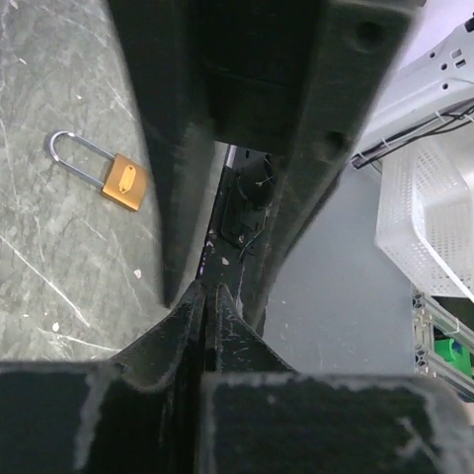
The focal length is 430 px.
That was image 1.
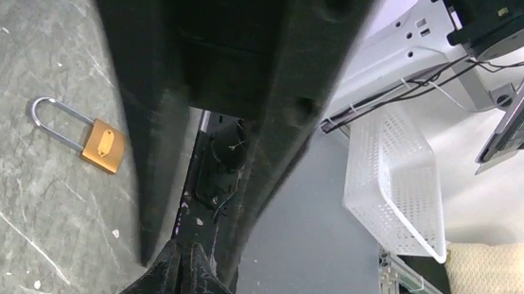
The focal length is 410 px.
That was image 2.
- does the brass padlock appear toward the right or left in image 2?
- left
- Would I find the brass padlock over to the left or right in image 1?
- left
